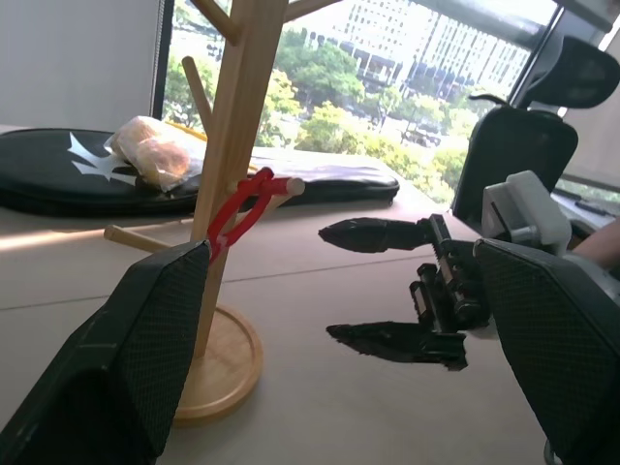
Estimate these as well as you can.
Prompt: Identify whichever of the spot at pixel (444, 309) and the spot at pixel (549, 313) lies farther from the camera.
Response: the spot at pixel (444, 309)

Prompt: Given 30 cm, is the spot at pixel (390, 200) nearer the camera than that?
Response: no

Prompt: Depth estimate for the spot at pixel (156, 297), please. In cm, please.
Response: 6.9 cm

